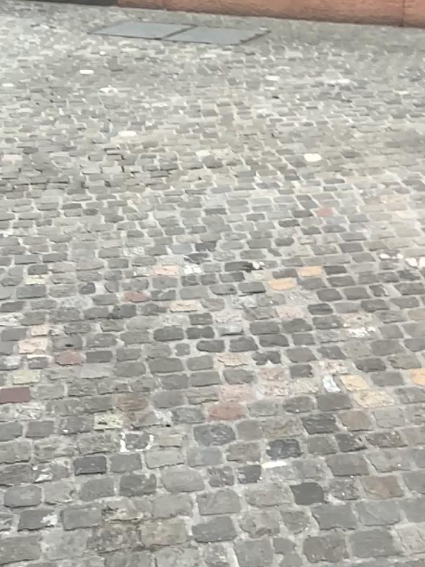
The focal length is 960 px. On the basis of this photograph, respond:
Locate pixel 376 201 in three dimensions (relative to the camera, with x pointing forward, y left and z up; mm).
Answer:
(4372, -744, 371)

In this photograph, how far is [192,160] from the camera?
16.3ft

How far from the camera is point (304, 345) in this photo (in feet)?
10.3

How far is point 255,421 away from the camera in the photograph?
2711 millimetres

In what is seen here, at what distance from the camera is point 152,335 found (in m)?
3.22

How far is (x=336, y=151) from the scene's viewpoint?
5049 millimetres

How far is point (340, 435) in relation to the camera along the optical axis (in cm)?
263

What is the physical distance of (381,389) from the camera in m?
2.85

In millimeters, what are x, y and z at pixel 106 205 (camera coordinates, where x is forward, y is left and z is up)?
(4405, 484, 356)

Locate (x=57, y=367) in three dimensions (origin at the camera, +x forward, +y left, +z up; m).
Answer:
(3.04, 0.50, -0.27)

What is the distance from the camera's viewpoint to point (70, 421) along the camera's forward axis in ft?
9.00

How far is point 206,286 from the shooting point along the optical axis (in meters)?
3.58
